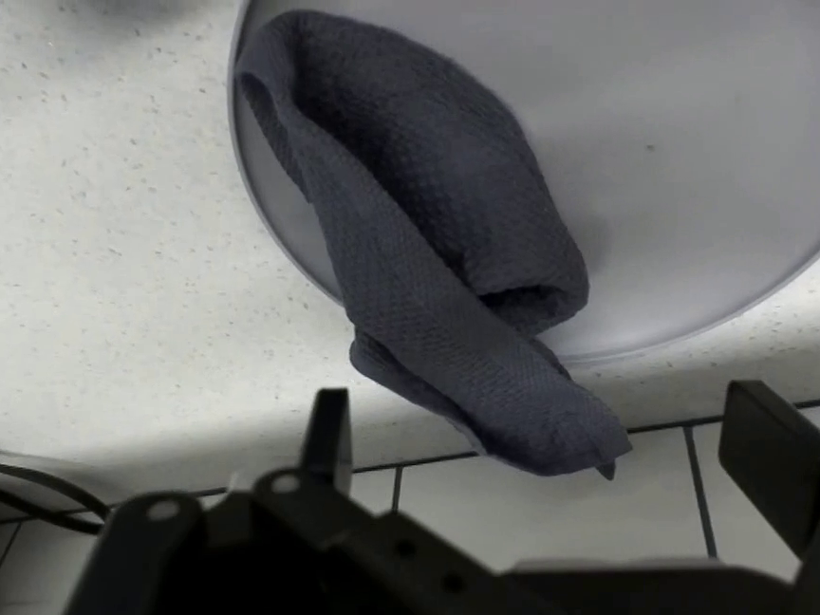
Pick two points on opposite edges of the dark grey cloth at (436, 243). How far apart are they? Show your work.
Actual size ≈ 9.1 cm
Endpoints: (340, 284), (549, 197)
Size in the image = √((549 - 340)² + (284 - 197)²) = 226 px
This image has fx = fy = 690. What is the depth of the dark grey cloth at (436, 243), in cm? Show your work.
Distance from the camera = focal length · actual size / size in the image = 690 · 9.1 / 226 = 27.8 cm
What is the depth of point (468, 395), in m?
0.316
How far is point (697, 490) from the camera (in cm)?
41.4
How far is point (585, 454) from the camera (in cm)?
33.4
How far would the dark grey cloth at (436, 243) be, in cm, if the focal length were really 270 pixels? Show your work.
Distance from the camera = focal length · actual size / size in the image = 270 · 9.1 / 226 = 10.9 cm
